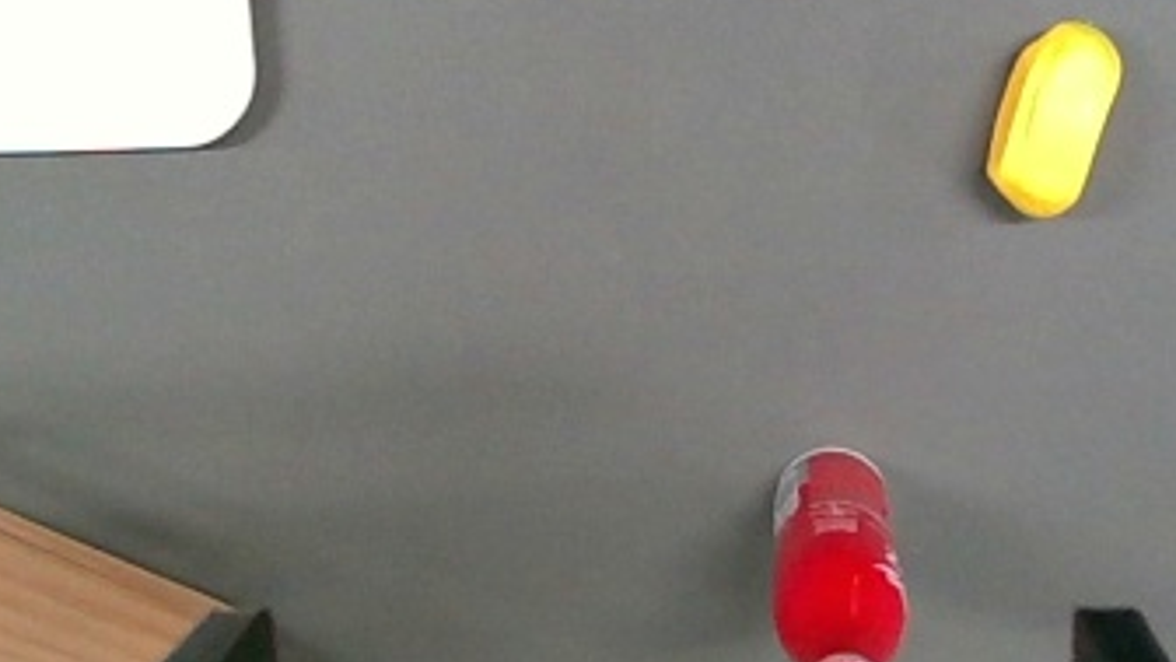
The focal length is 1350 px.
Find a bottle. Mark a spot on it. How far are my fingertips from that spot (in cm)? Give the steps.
Where the fingertips would meet: pixel (659, 637), depth ≈ 15.5 cm
Bottle: pixel (841, 593), depth ≈ 48.7 cm
Forward = object depth - fingertip depth = 48.7 - 15.5 = 33.2 cm
Right of the fingertips ≈ 4.5 cm
Down from the fingertips ≈ 9.8 cm
Total distance = sqrt(forward^2 + right^2 + down^2) = sqrt(33.2^2 + 4.5^2 + 9.8^2) = 34.9 cm
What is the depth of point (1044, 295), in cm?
60.9
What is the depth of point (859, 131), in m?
0.60
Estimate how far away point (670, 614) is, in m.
0.63
